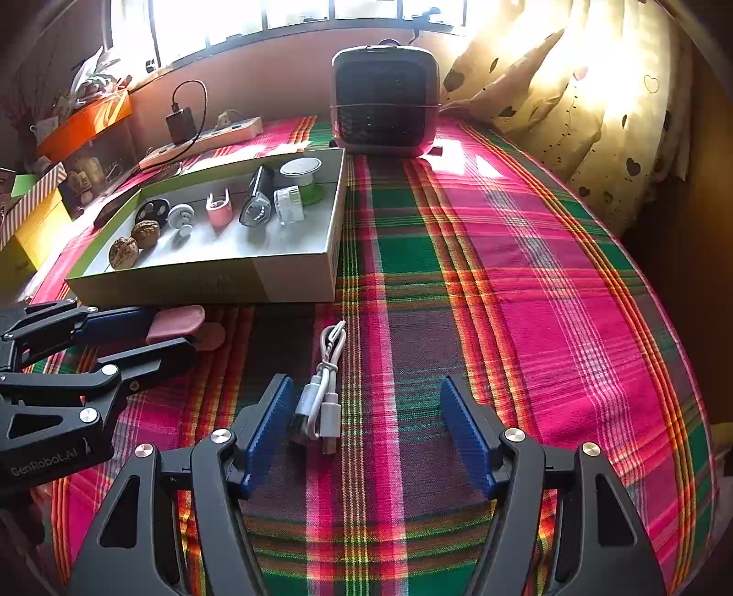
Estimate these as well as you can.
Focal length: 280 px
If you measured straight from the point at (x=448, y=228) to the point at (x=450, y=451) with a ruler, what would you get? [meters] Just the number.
0.154
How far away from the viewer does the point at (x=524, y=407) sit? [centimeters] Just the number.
11.4
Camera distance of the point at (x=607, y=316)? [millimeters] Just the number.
144
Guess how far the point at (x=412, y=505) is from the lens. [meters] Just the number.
0.092
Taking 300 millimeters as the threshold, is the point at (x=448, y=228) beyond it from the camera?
No
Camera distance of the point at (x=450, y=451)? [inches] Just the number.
4.1
